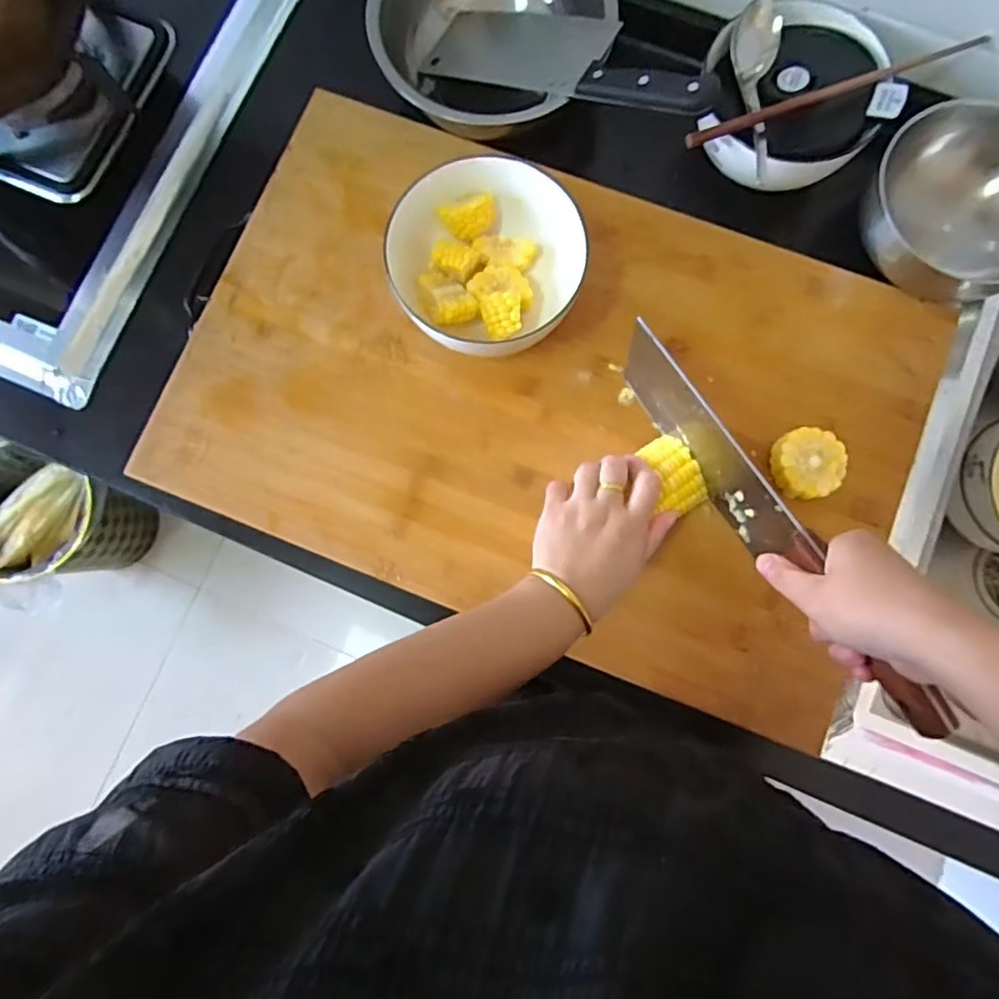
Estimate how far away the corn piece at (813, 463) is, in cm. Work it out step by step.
Edge pixels: (768, 463), (848, 463)
True size ≈ 6.3 cm
Apparent size = 848 − 768 = 80 px
Focal length ≈ 600 px
Depth = focal length × true size ÷ apparent size = 600 × 6.3 ÷ 80 = 47.2 cm
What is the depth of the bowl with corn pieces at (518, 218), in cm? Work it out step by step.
Edge pixels: (384, 257), (588, 257)
True size ≈ 16.4 cm
Apparent size = 588 − 384 = 204 px
Depth = focal length × true size ÷ apparent size = 600 × 16.4 ÷ 204 = 48.2 cm
